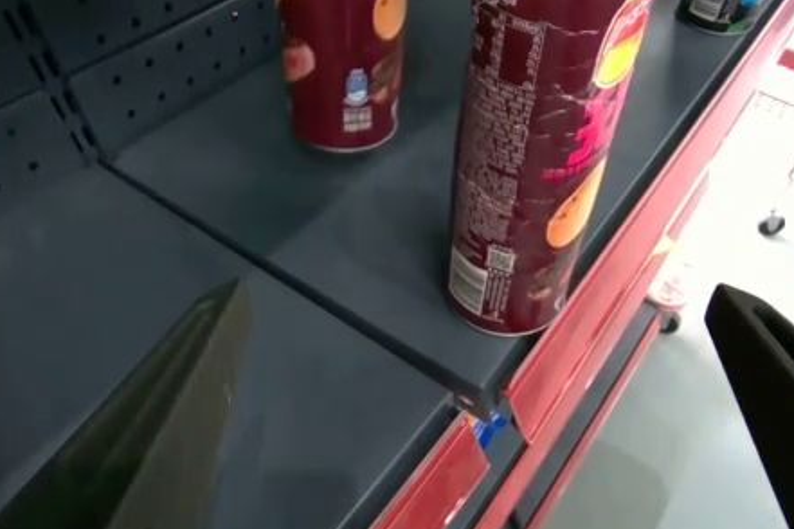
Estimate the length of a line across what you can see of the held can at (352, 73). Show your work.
Actual span: about 6.2 cm
Edges: (285, 73), (402, 73)
Span in pixels = 402 - 285 = 117 px
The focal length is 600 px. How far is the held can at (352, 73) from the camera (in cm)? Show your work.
Depth = focal length * actual span / span in pixels = 600 * 6.2 / 117 = 31.8 cm
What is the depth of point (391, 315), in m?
0.31
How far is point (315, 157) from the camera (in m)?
0.39
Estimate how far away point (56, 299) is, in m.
0.31
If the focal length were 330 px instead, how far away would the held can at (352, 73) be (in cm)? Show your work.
Depth = focal length * actual span / span in pixels = 330 * 6.2 / 117 = 17.5 cm
